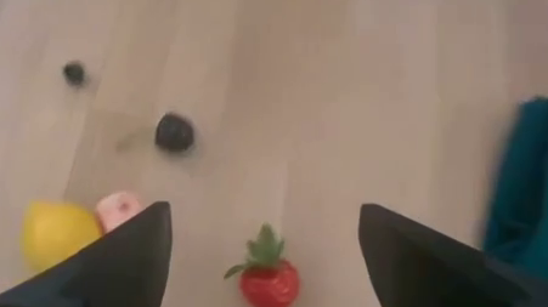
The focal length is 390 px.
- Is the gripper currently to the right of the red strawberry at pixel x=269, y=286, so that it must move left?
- No.
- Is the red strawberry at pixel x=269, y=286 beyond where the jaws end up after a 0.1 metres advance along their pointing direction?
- No.
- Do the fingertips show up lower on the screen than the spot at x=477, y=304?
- No.
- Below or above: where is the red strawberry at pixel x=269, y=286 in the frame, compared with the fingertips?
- Below.
